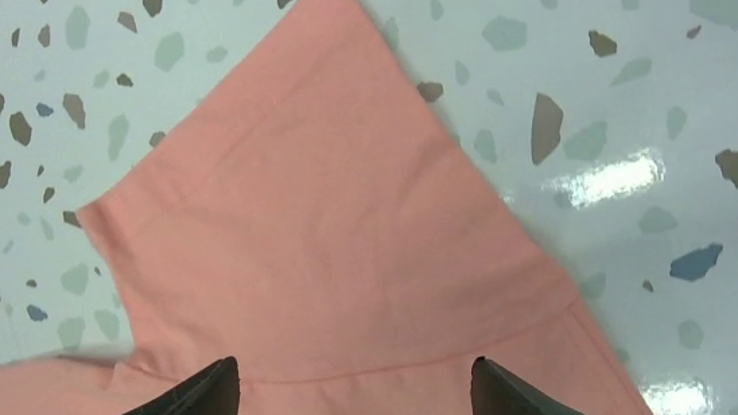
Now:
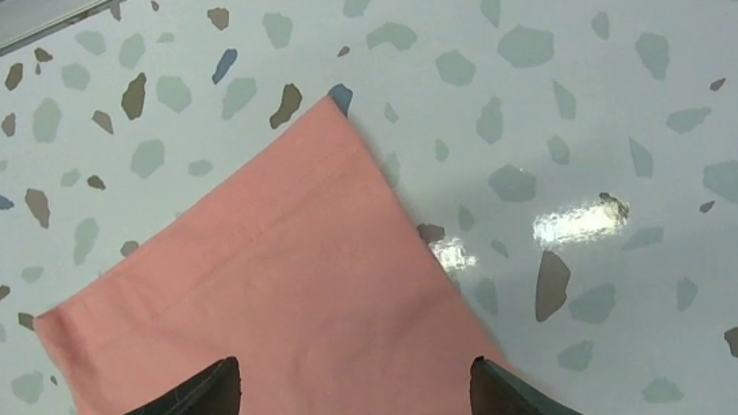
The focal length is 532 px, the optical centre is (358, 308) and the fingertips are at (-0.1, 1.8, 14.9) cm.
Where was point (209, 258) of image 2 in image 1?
[228, 137]
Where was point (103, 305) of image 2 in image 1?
[136, 194]
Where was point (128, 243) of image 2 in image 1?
[156, 133]
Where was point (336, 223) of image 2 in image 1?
[342, 90]
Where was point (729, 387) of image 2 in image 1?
[722, 209]
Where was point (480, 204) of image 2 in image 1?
[474, 57]
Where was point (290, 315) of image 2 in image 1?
[304, 183]
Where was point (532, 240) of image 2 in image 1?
[525, 86]
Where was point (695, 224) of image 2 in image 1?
[682, 51]
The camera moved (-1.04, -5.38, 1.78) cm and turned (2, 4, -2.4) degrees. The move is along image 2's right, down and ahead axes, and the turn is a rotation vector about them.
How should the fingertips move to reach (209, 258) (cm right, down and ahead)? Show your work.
Same point in image 1: (228, 137)
Lens distortion: small
With the camera's turn undone = (228, 137) rotated by (-2, -4, 2.4) degrees = (197, 148)
Disparity in y = 148 − 258 = -110 px
Pixels from centre = 148 − 308 = -160 px
Depth = (focal length × move down − pixels from centre × move ahead) / disparity = (532 × (-5.38) − (-160) × 1.78) / (-110) = (-2862.16 − (-284.8)) / (-110) = -2577.36 / (-110) = 23.4 cm
Right of the camera = (x − centre x) × depth / focal length = (209 − 358) × 23.4 / 532 = -6.6 cm
Down from the camera = (y − centre y) × depth / focal length = (258 − 308) × 23.4 / 532 = -2.2 cm
From the fingertips = (right, down, depth) − fingertips = (-6.6, -2.2, 23.4) − (-0.1, 1.8, 14.9) = (-6.5, -4.0, 8.5) cm
If I closed now, would that point be between the fingertips? no
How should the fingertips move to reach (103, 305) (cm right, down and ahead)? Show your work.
Same point in image 1: (136, 194)
Lens distortion: small
With the camera's turn undone = (136, 194) rotated by (-2, -4, 2.4) degrees = (98, 200)
Disparity in y = 200 − 305 = -105 px
Pixels from centre = 200 − 308 = -108 px
Depth = (focal length × move down − pixels from centre × move ahead) / disparity = (532 × (-5.38) − (-108) × 1.78) / (-105) = (-2862.16 − (-192.24)) / (-105) = -2669.92 / (-105) = 25.4 cm
Right of the camera = (x − centre x) × depth / focal length = (103 − 358) × 25.4 / 532 = -12.2 cm
Down from the camera = (y − centre y) × depth / focal length = (305 − 308) × 25.4 / 532 = -0.1 cm
From the fingertips = (right, down, depth) − fingertips = (-12.2, -0.1, 25.4) − (-0.1, 1.8, 14.9) = (-12.1, -1.9, 10.5) cm
If I closed now, would that point be between the fingertips? no
